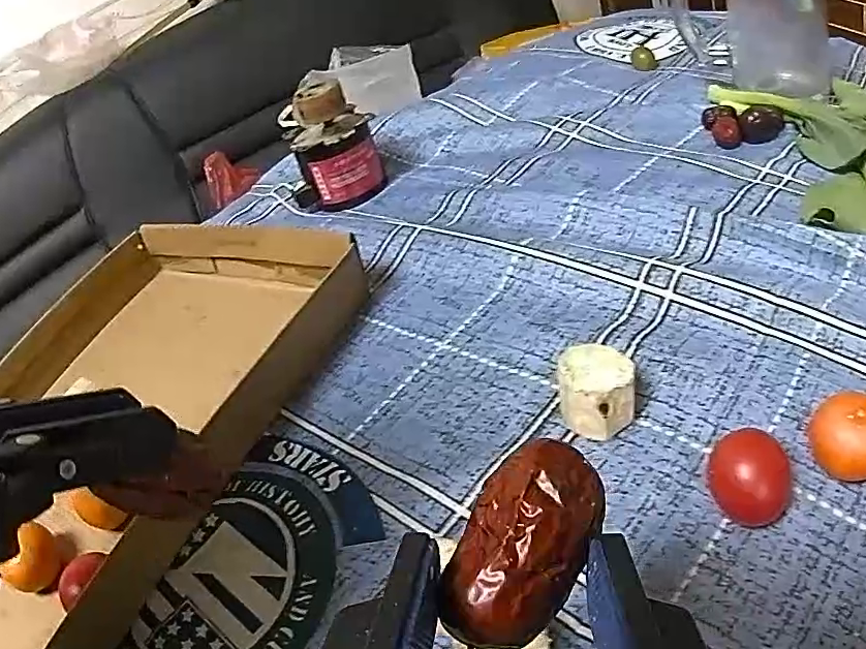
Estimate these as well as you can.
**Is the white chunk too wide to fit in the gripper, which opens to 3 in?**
Nope.

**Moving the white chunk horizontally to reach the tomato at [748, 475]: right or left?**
Right.

